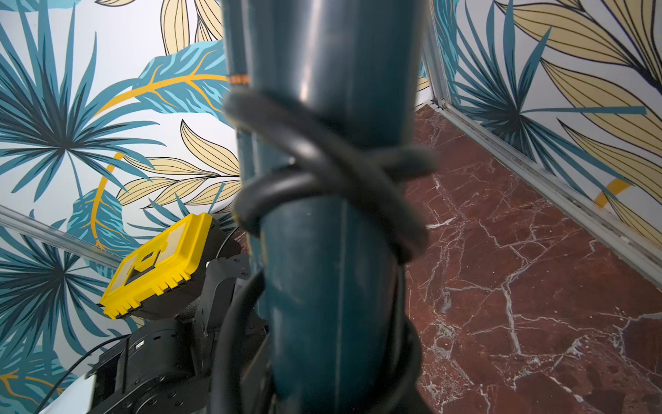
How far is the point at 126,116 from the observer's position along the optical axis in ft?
1.927

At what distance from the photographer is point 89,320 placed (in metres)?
0.729

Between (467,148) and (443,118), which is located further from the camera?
(443,118)

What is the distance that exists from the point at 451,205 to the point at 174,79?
67.9cm

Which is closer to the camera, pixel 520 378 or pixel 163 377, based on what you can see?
pixel 163 377

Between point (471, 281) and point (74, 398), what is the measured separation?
480 mm

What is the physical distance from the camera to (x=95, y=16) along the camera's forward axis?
0.469 metres

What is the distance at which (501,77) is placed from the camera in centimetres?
42.5

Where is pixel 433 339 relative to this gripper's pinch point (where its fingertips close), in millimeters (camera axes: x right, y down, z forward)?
(163, 141, 256)

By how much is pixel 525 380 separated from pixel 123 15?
0.887 m

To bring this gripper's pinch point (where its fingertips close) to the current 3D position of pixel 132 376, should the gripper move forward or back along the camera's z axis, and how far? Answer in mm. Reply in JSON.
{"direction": "forward", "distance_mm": 106}

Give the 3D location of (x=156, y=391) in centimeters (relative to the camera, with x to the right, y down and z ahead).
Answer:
(-14.5, 15.0, 19.9)

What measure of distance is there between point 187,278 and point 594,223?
77.1cm

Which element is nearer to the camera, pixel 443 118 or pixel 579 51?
pixel 579 51

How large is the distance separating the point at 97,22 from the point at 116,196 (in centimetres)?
44.0

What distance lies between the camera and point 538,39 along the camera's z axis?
1.054 feet

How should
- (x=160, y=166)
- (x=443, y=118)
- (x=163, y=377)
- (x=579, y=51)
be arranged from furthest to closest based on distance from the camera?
(x=160, y=166) → (x=443, y=118) → (x=579, y=51) → (x=163, y=377)

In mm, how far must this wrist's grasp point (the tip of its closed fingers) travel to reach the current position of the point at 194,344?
221

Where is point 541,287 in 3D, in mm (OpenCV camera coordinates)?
(299, 108, 320)

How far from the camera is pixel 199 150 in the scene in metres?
0.671

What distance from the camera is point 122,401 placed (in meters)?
0.188

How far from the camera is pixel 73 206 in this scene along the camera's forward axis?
705mm

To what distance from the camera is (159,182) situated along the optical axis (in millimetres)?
708

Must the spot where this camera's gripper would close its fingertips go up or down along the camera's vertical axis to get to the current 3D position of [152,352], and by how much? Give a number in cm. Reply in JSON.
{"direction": "down", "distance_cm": 7.9}

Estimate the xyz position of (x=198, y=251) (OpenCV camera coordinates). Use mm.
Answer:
(-319, 113, 586)

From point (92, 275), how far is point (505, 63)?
1.254 m

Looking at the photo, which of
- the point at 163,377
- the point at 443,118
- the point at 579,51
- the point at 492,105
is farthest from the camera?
the point at 443,118
